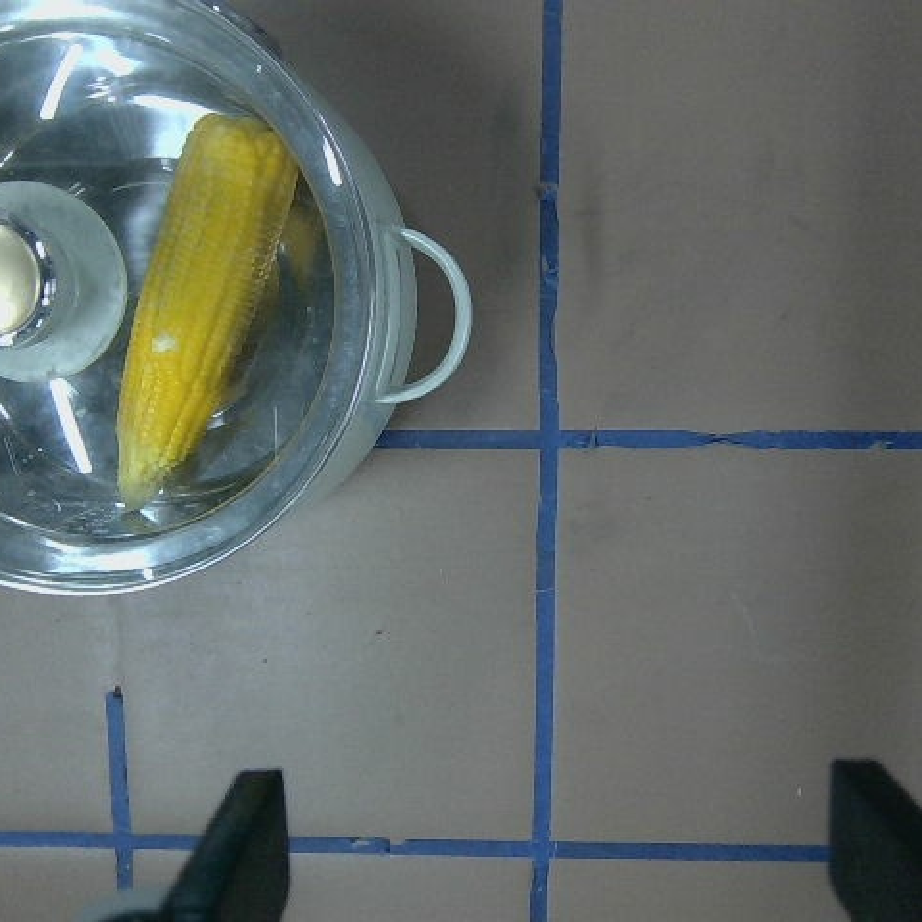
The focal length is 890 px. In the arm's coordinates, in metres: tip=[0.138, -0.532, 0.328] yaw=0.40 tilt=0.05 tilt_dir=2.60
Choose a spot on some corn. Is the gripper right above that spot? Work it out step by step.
Corn: at (237, 173)
Where the gripper would land: (527, 523)
Offset right in the image ≈ -0.120 m
Offset up in the image ≈ 0.166 m
Image right, in the arm's axes = (cos(yaw), sin(yaw)) = (cos(0.40), sin(0.40)) = (0.921, 0.389)
Image up, in the arm's axes = (-sin(yaw), cos(yaw)) = (-0.389, 0.921)
Move = offset right * image right + offset up * image up = -0.120 * (0.921, 0.389) + 0.166 * (-0.389, 0.921) = (-0.175, 0.106) m
New position = tip + move = (0.138, -0.532) + (-0.175, 0.106) = (-0.037, -0.426) m
Distance to move = sqrt((-0.175)^2 + 0.106^2) = 0.205 m
Lined up (within 0.02 m)? 0.205 >= 0.02, so no
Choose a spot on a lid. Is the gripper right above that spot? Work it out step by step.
Lid: at (31, 123)
Where the gripper would land: (527, 523)
Offset right in the image ≈ -0.219 m
Offset up in the image ≈ 0.198 m
Image right, in the arm's axes = (cos(yaw), sin(yaw)) = (cos(0.40), sin(0.40)) = (0.921, 0.389)
Image up, in the arm's axes = (-sin(yaw), cos(yaw)) = (-0.389, 0.921)
Move = offset right * image right + offset up * image up = -0.219 * (0.921, 0.389) + 0.198 * (-0.389, 0.921) = (-0.279, 0.097) m
New position = tip + move = (0.138, -0.532) + (-0.279, 0.097) = (-0.141, -0.435) m
Distance to move = sqrt((-0.279)^2 + 0.097^2) = 0.295 m
Lined up (within 0.02 m)? 0.295 >= 0.02, so no
